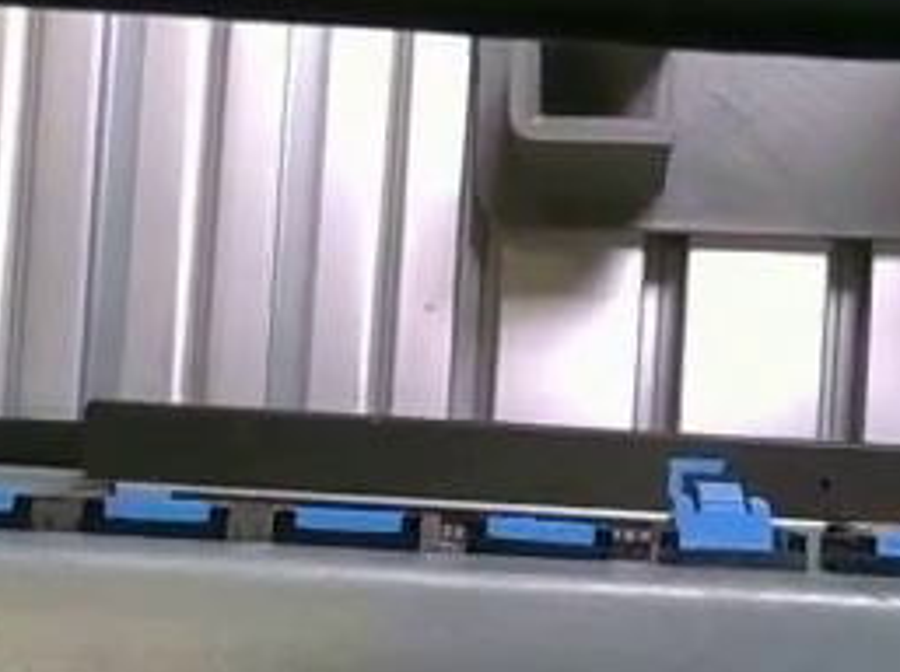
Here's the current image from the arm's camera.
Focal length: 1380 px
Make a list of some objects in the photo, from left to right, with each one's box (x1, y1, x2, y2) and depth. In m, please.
- blue plastic clip: [102, 494, 221, 528], 0.141 m
- blue plastic clip: [294, 504, 406, 539], 0.144 m
- blue plastic clip: [480, 514, 602, 556], 0.141 m
- blue plastic clip: [669, 458, 781, 556], 0.151 m

